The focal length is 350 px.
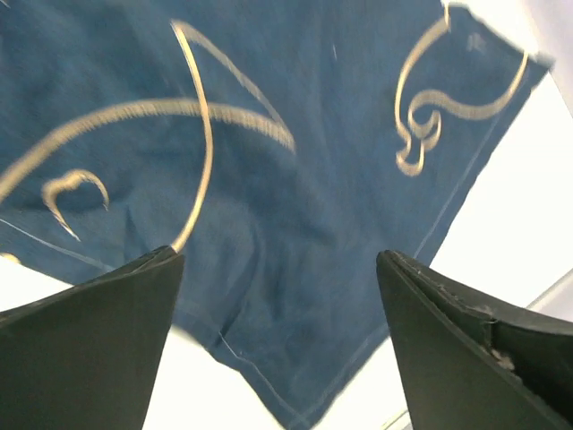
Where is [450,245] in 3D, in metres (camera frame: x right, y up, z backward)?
(0.173, -0.032, -0.367)

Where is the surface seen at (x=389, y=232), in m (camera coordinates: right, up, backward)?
(0.102, -0.018, -0.348)

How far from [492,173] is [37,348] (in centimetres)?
42.3

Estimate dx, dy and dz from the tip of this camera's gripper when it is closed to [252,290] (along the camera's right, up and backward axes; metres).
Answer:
(-0.027, -0.049, -0.164)

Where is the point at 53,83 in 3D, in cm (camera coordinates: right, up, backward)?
(-17.3, 9.8, -26.0)

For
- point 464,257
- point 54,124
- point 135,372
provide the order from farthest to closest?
point 464,257, point 54,124, point 135,372

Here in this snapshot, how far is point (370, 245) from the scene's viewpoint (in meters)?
0.346

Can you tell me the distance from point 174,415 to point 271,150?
0.241 m

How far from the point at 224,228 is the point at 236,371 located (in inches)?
5.04

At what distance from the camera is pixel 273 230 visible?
31.5 cm

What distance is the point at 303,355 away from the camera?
0.329m

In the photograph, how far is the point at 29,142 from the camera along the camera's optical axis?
25.9 cm

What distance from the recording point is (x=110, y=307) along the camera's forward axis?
0.088m

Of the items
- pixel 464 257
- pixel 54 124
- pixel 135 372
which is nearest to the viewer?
pixel 135 372

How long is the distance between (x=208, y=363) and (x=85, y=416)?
0.243 meters

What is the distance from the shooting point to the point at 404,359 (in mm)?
117

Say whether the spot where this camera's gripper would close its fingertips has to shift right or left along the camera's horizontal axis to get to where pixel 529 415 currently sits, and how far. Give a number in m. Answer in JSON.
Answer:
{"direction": "right", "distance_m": 0.046}

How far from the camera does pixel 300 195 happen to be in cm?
31.9

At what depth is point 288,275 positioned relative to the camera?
0.323 m

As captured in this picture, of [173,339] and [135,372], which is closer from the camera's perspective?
[135,372]

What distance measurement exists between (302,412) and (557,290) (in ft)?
1.059

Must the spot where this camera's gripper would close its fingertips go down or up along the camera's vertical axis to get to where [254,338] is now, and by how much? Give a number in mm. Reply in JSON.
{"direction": "down", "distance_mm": 92}

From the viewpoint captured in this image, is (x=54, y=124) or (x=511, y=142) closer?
(x=54, y=124)

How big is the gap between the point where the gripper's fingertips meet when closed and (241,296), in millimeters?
173

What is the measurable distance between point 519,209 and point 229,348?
1.129ft

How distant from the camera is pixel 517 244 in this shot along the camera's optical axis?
1.279ft
